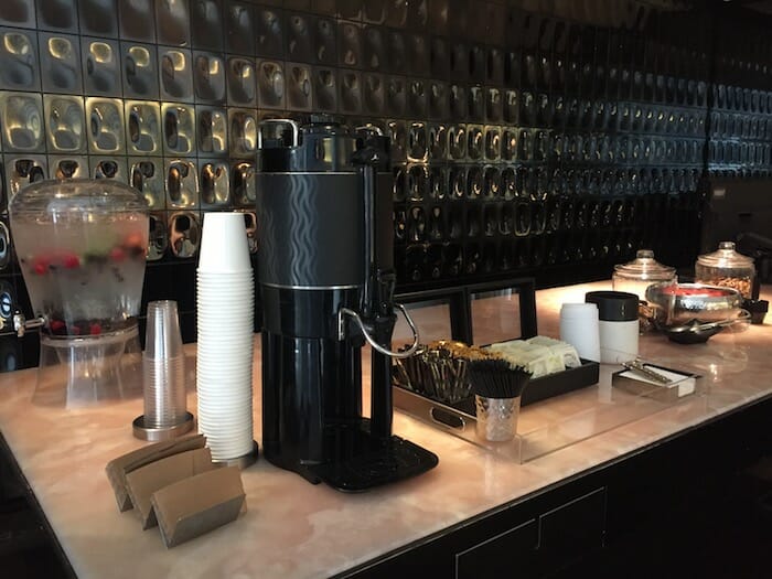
Distance of the coffee machine drip tray at (368, 459) from the lens?
1.66 metres
What's the distance to the black coffee dispenser at (329, 304) from the camera position?
1.63 metres
Which sits closer to the camera, the glass beverage dispenser at (82, 285) or the black machine lid at (319, 146), in this frame?
the black machine lid
From the camera's point of view, is the spot at (727, 479) or the spot at (217, 398) farther away?
the spot at (727, 479)
If you measured straight from the glass beverage dispenser at (82, 285) to the coffee machine drip tray at (368, 459) with a ruler, what would you get?
0.76 metres
So how far away from us is the black condiment tray at (465, 406) in this picture?
1.85 metres
Say the depth of the spot at (109, 393).
2.03 metres
Give the depth of the spot at (97, 258) relative to the camera.
2.09 metres
